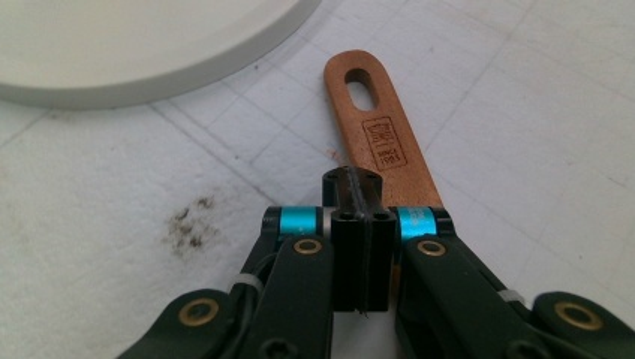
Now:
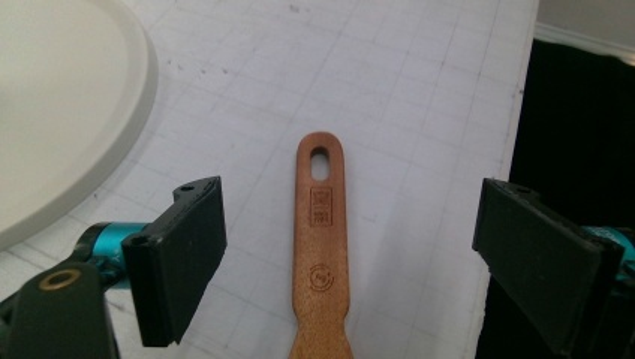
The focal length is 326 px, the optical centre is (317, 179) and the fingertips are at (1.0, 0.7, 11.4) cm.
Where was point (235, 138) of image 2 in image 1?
[436, 41]
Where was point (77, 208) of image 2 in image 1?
[233, 76]
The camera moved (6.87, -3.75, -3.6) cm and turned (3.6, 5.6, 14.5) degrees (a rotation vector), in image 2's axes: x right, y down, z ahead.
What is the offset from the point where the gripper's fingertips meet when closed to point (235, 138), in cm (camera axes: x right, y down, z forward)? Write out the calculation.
Same point in image 1: (436, 41)
Lens distortion: small
With the camera's turn undone = (436, 41) rotated by (-3.6, -5.6, -14.5) degrees = (365, 47)
Disparity in x = 365 − 235 = 130 px
Pixels from centre = 365 − 317 = 48 px
Depth = (focal length × move right − pixels from centre × move ahead) / disparity = (326 × 6.87 − 48 × (-3.6)) / 130 = (2239.62 − (-172.8)) / 130 = 2412.42 / 130 = 18.6 cm
Right of the camera = (x − centre x) × depth / focal length = (235 − 317) × 18.6 / 326 = -4.7 cm
Down from the camera = (y − centre y) × depth / focal length = (138 − 179) × 18.6 / 326 = -2.3 cm
From the fingertips = (right, down, depth) − fingertips = (-4.7, -2.3, 18.6) − (1.0, 0.7, 11.4) = (-5.7, -3.0, 7.2) cm
Between the fingers? no
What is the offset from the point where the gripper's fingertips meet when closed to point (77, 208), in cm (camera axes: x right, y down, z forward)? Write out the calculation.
Same point in image 1: (233, 76)
Lens distortion: small
With the camera's turn undone = (233, 76) rotated by (-3.6, -5.6, -14.5) degrees = (179, 123)
Disparity in x = 179 − 77 = 102 px
Pixels from centre = 179 − 317 = -138 px
Depth = (focal length × move right − pixels from centre × move ahead) / disparity = (326 × 6.87 − (-138) × (-3.6)) / 102 = (2239.62 − 496.8) / 102 = 1742.82 / 102 = 17.1 cm
Right of the camera ≈ -12.8 cm
Down from the camera ≈ 1.5 cm
From the fingertips = (right, down, depth) − fingertips = (-12.8, 1.5, 17.1) − (1.0, 0.7, 11.4) = (-13.8, 0.8, 5.7) cm
Between the fingers? no
